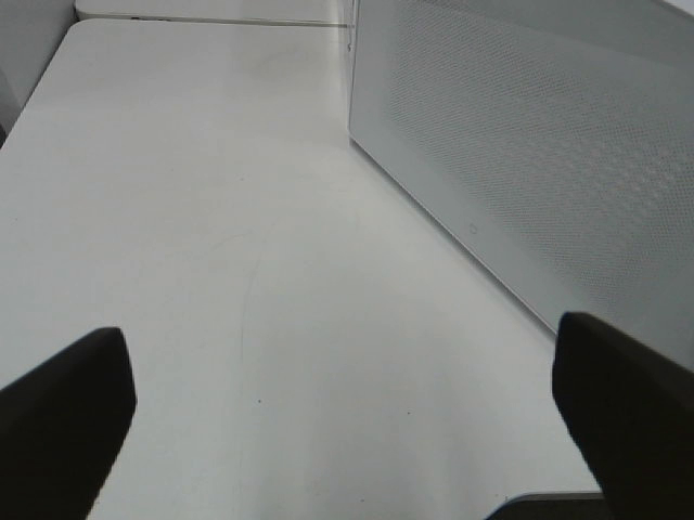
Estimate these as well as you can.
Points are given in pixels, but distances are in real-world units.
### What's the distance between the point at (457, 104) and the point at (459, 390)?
~20.5 centimetres.

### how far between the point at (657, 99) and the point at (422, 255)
~22.5 centimetres.

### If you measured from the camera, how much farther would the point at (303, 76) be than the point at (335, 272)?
~19.4 centimetres.

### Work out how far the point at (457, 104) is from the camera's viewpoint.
~39.2 centimetres.

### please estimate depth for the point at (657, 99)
~26.5 centimetres.

